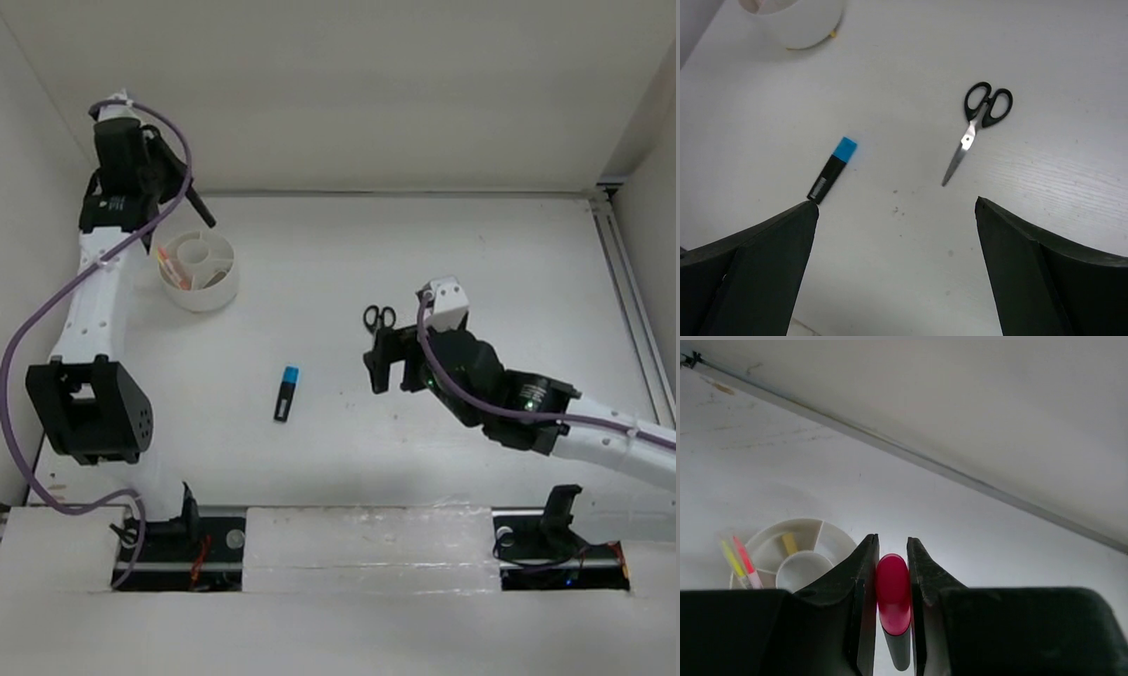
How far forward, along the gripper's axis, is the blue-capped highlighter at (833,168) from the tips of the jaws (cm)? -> 18 cm.
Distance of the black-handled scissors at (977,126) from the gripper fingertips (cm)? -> 26 cm.
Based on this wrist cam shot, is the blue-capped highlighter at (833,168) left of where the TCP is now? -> Yes.
